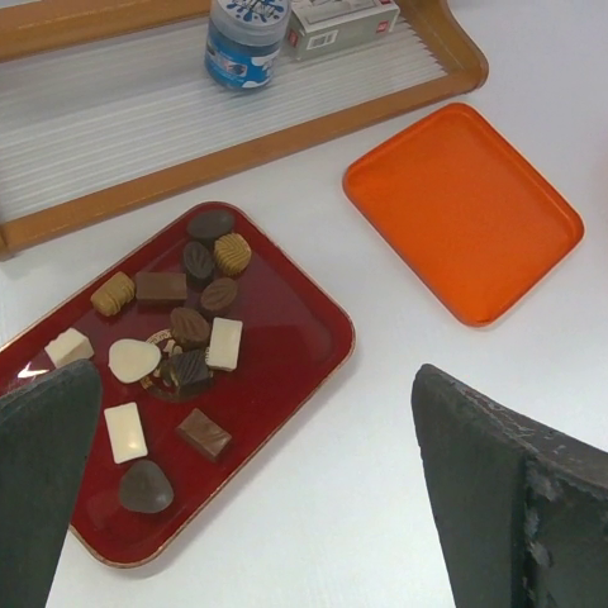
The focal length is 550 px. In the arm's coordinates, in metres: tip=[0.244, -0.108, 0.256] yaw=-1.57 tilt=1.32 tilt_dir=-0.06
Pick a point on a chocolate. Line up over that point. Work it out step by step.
Chocolate: at (204, 436)
Spot straight below the gripper: (185, 478)
Gap right in the image ≈ 0.010 m
Gap up in the image ≈ 0.027 m
Image right, in the arm's axes = (cos(yaw), sin(yaw)) = (cos(-1.57), sin(-1.57)) = (0.001, -1.000)
Image up, in the arm's axes = (-sin(yaw), cos(yaw)) = (1.000, 0.001)
Move = gap right × image right + gap up × image up = 0.010 × (0.001, -1.000) + 0.027 × (1.000, 0.001) = (0.027, -0.010) m
Goal = tip + move = (0.244, -0.108) + (0.027, -0.010) = (0.271, -0.118) m
Distance to move = √(0.027² + (-0.010)²) = 0.029 m
Already lined up (within 0.02 m)? 0.029 ≥ 0.02, so no
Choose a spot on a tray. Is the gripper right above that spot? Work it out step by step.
Tray: at (298, 342)
Spot straight below the gripper: (185, 478)
Gap right in the image ≈ 0.078 m
Gap up in the image ≈ 0.104 m
Image right, in the arm's axes = (cos(yaw), sin(yaw)) = (cos(-1.57), sin(-1.57)) = (0.001, -1.000)
Image up, in the arm's axes = (-sin(yaw), cos(yaw)) = (1.000, 0.001)
Move = gap right × image right + gap up × image up = 0.078 × (0.001, -1.000) + 0.104 × (1.000, 0.001) = (0.104, -0.078) m
Goal = tip + move = (0.244, -0.108) + (0.104, -0.078) = (0.348, -0.186) m
Distance to move = √(0.104² + (-0.078)²) = 0.130 m
Lined up (within 0.02 m)? 0.130 ≥ 0.02, so no
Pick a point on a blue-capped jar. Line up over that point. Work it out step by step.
Blue-capped jar: at (256, 50)
Spot straight below the gripper: (185, 478)
Gap right in the image ≈ 0.028 m
Gap up in the image ≈ 0.332 m
Image right, in the arm's axes = (cos(yaw), sin(yaw)) = (cos(-1.57), sin(-1.57)) = (0.001, -1.000)
Image up, in the arm's axes = (-sin(yaw), cos(yaw)) = (1.000, 0.001)
Move = gap right × image right + gap up × image up = 0.028 × (0.001, -1.000) + 0.332 × (1.000, 0.001) = (0.332, -0.028) m
Goal = tip + move = (0.244, -0.108) + (0.332, -0.028) = (0.576, -0.136) m
Distance to move = √(0.332² + (-0.028)²) = 0.333 m
Already lined up (within 0.02 m)? 0.333 ≥ 0.02, so no
